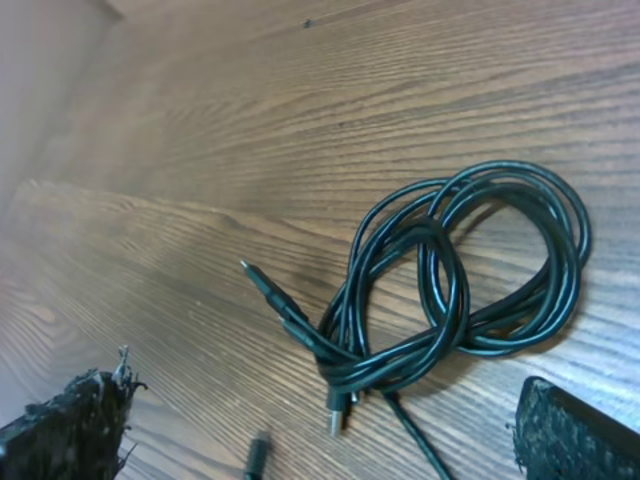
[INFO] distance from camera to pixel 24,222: 0.741 m
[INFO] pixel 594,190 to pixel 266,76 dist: 0.332 m
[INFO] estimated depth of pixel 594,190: 0.207 m
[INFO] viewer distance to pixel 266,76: 0.441 m
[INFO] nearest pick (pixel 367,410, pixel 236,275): Pixel 367,410
